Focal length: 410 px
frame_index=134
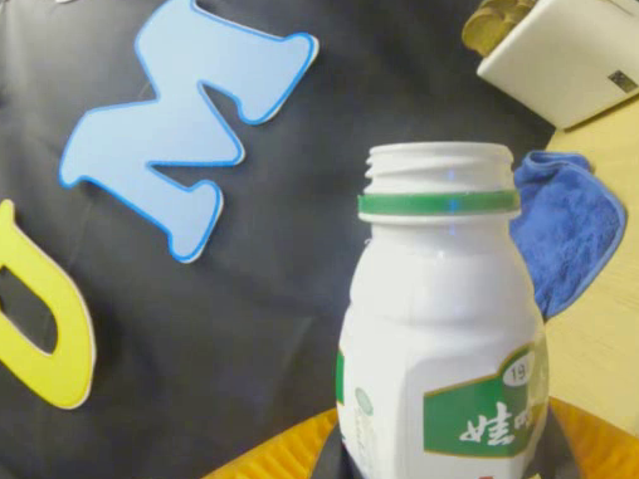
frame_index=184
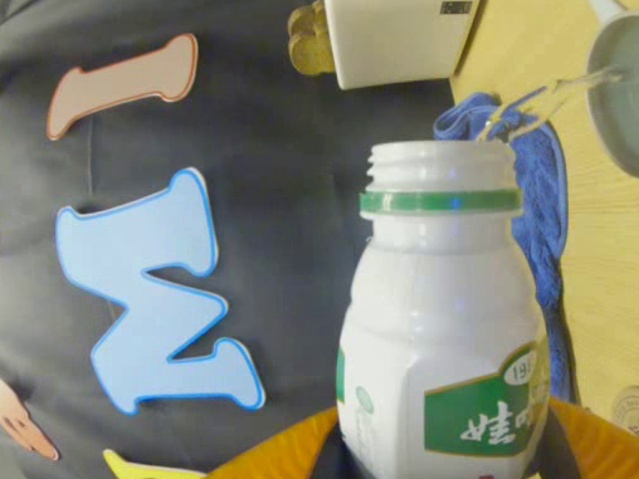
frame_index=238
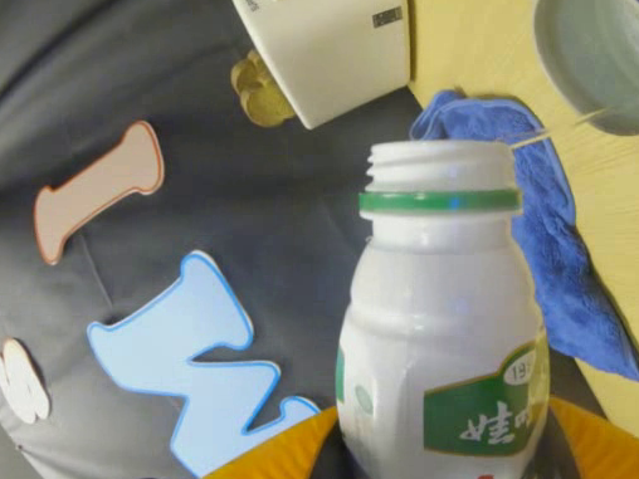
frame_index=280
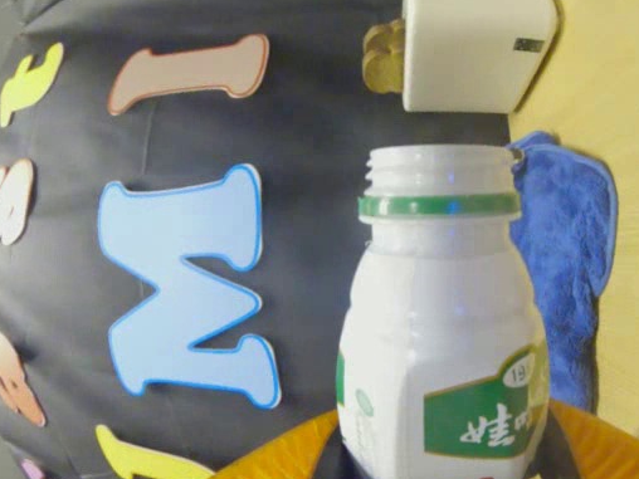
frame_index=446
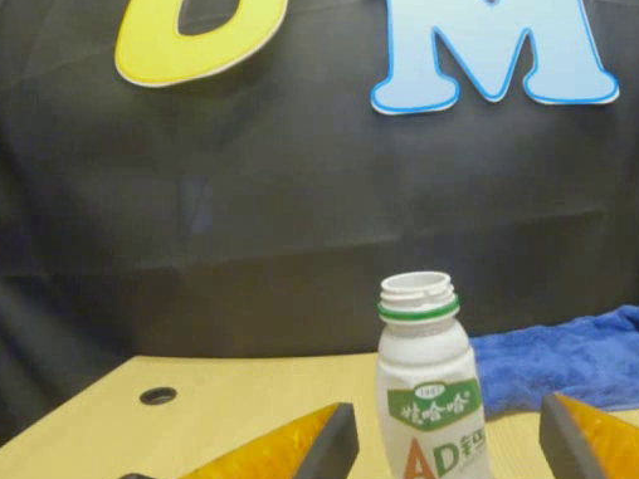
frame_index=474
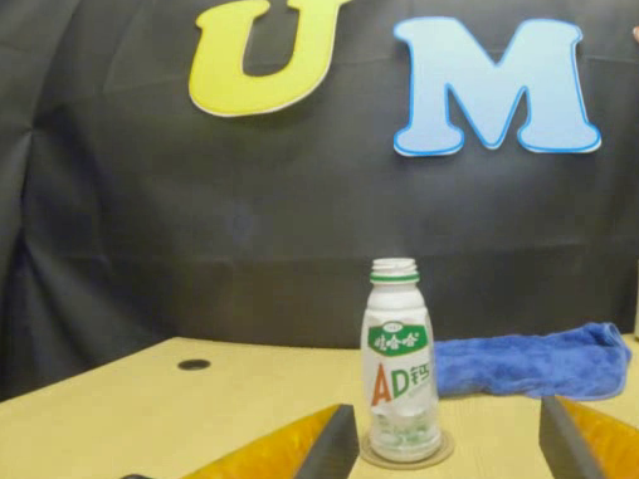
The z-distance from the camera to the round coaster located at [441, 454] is 30.1 cm.
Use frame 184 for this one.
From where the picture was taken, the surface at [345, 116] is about 54.4 cm away.
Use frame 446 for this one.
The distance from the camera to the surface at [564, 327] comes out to 43.7 cm.
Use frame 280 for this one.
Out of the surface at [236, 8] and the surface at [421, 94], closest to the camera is the surface at [421, 94].
